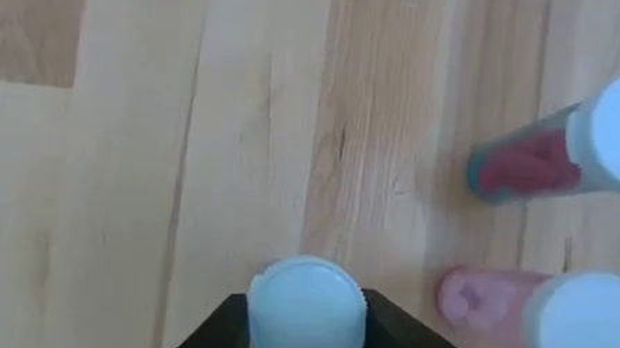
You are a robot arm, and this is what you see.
If x were measured leftward from the right edge, which of the bottle located at (574, 318) and the image centre would have the higher x, the object or the centre? -> the centre
If a reach ended at the bottle located at (574, 318) instead of the white cap located at (307, 305), which way must the arm go to fix it, right or left? -> left
